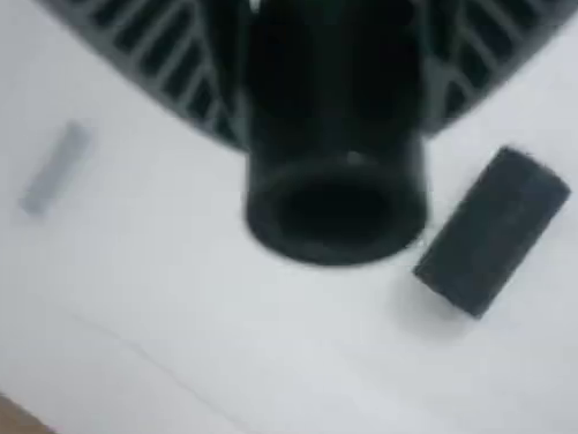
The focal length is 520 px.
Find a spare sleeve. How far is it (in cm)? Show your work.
Pixel: (492, 232)
Edge pixels: (458, 206), (525, 254)
Span in pixels = √((525 - 458)² + (254 - 206)²) = 82 px
Actual span ≈ 3.5 cm
Distance = focal length · actual span / span in pixels = 520 · 3.5 / 82 = 22.2 cm
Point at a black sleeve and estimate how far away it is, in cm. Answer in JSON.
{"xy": [335, 91], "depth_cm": 8.1}
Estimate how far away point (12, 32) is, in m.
0.248
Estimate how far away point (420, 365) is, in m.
0.265
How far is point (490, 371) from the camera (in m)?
0.266
